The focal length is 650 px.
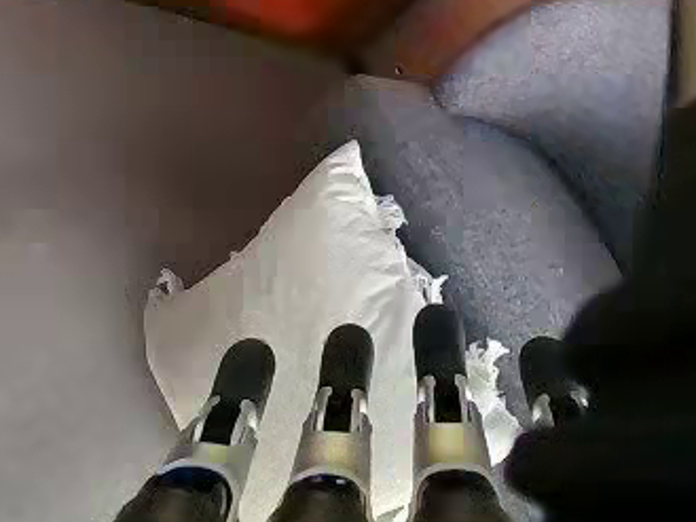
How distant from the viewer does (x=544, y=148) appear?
119.7cm

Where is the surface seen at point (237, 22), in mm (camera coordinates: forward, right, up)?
(1428, -249, 542)

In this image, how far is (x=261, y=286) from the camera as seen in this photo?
0.757 m

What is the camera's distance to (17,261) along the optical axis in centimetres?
81.2

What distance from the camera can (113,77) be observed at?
106.3 centimetres

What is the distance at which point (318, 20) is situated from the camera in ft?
5.051

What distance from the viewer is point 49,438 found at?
74.8 centimetres

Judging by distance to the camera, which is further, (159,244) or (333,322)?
(159,244)

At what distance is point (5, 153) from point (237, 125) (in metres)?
0.444

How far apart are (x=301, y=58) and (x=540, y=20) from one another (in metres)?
0.720

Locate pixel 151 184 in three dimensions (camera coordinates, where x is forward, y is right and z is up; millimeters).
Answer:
(1009, -302, 120)

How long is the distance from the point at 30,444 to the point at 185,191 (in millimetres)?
446

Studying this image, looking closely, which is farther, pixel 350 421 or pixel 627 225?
pixel 627 225

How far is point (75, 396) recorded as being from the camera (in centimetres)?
78.5

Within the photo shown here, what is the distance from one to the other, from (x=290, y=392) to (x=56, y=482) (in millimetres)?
258

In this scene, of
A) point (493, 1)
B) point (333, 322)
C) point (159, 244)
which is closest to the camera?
point (333, 322)

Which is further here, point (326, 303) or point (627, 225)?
point (627, 225)

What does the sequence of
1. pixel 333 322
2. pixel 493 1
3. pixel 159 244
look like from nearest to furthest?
pixel 333 322 → pixel 159 244 → pixel 493 1

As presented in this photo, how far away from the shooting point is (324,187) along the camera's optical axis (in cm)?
74.5

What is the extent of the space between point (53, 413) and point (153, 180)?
38.8 cm

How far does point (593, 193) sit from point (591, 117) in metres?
0.158

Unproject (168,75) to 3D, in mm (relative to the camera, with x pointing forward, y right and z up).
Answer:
(1156, -323, 337)

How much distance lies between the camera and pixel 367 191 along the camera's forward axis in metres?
0.772
